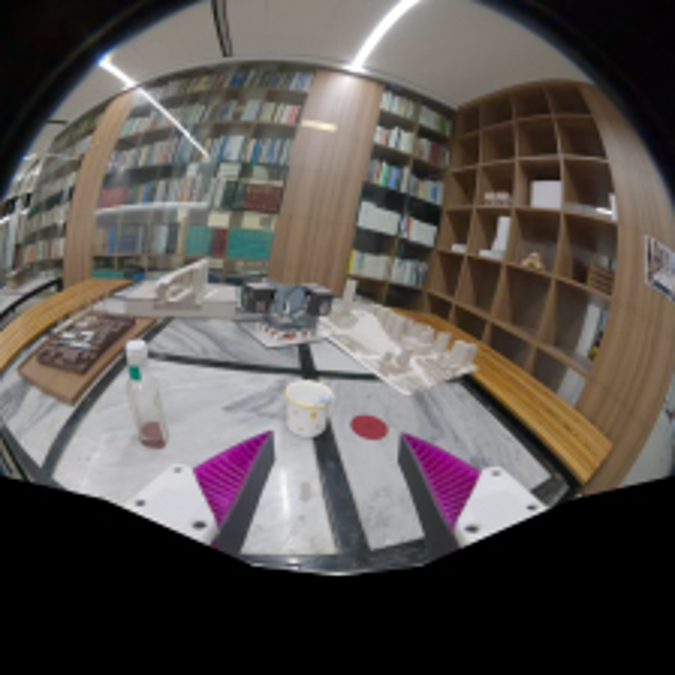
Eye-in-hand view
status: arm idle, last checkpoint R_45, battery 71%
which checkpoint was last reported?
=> The last reported checkpoint was R_45.
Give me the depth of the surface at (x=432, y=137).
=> About 233 centimeters
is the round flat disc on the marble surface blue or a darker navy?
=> Neither, the round disc is red.
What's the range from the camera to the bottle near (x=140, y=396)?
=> About 34 centimeters
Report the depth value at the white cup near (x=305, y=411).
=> About 49 centimeters
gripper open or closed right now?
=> It's open.
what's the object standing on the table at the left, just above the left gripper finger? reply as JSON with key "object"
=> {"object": "bottle"}
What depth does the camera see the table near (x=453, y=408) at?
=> About 74 centimeters
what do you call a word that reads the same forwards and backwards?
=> A palindrome.
